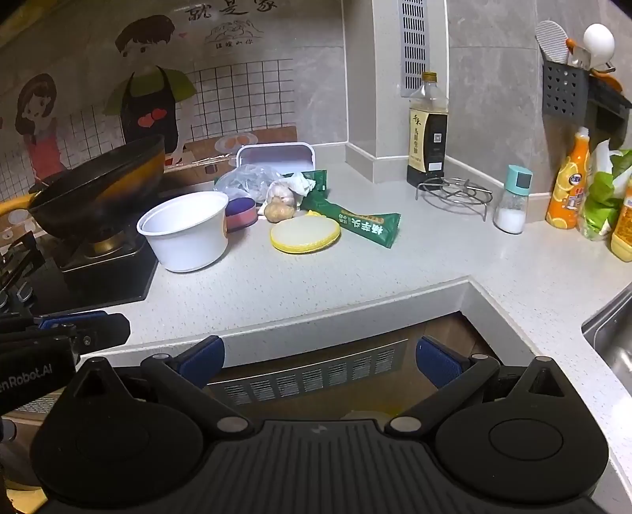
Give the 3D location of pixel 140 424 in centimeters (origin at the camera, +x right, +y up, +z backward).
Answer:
(-3.8, -3.4, -5.0)

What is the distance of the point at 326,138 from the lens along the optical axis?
783 millimetres

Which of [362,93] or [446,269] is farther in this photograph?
[362,93]

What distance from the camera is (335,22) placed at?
59.2 cm

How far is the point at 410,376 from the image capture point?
1.587 feet

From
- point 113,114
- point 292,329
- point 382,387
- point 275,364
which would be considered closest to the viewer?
point 292,329

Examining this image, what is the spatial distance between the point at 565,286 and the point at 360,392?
1.253ft

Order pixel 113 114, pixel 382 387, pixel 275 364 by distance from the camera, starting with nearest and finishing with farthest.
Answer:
pixel 275 364 → pixel 382 387 → pixel 113 114

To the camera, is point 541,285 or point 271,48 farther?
point 271,48

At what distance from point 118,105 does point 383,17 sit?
2.285 feet

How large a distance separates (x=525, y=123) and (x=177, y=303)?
0.658m

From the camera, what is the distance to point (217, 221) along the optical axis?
1.275 feet

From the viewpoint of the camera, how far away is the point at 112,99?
1.831 ft

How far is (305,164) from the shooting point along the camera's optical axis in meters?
0.597

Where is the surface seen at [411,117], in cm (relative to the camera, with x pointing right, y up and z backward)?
(20.8, 33.3, -56.9)

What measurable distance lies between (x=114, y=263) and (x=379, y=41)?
2.255ft

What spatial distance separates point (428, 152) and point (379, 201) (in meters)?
0.160

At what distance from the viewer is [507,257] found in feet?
1.307

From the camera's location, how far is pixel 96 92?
0.528m

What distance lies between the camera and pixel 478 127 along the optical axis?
1.724 ft

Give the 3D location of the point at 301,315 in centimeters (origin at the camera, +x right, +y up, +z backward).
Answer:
(-1.7, -5.1, -33.0)

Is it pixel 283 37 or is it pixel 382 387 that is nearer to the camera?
pixel 382 387

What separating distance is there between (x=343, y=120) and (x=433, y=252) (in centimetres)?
53.3
